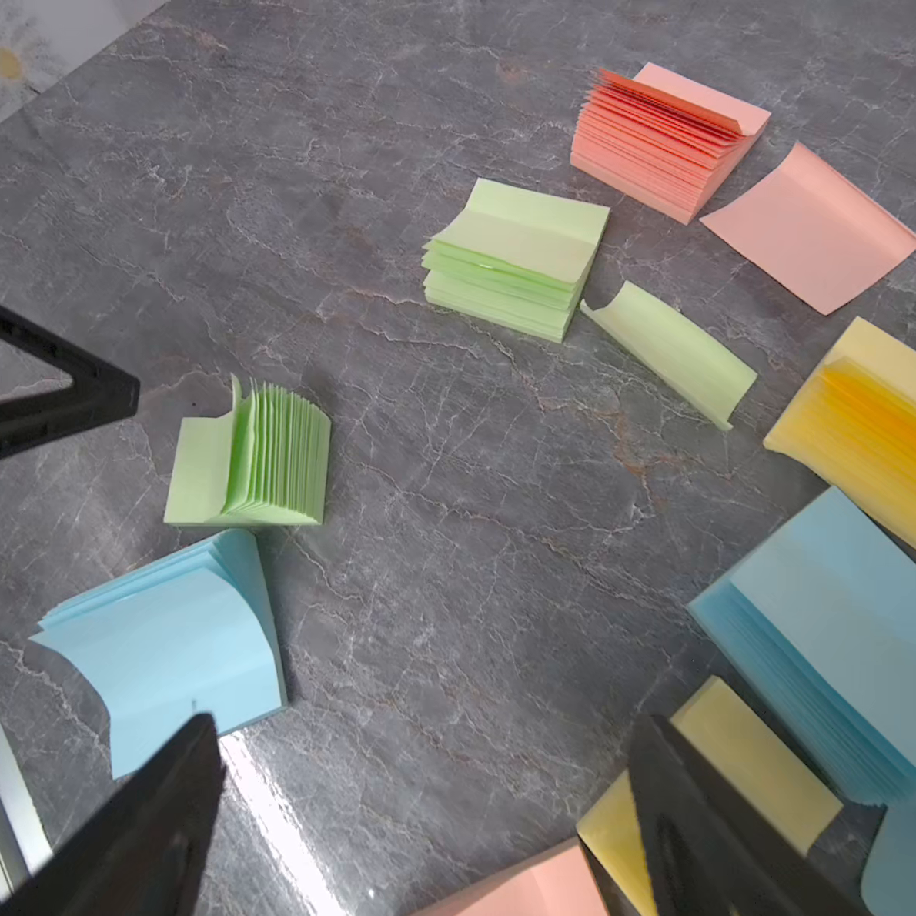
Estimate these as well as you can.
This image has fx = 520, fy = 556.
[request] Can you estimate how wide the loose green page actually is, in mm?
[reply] 30 mm or so.
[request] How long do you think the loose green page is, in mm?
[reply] About 77 mm.
